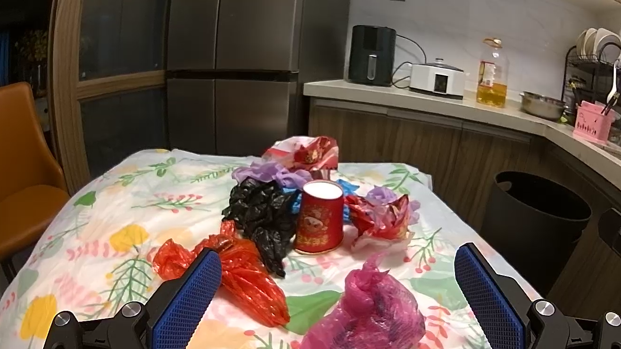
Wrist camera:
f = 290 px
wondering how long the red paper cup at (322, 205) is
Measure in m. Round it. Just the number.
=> 0.10
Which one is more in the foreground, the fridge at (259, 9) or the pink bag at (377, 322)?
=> pink bag
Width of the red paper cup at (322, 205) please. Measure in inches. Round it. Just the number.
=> 2
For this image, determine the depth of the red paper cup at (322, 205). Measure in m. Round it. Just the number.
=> 0.35
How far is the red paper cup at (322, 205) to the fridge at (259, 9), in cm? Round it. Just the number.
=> 93
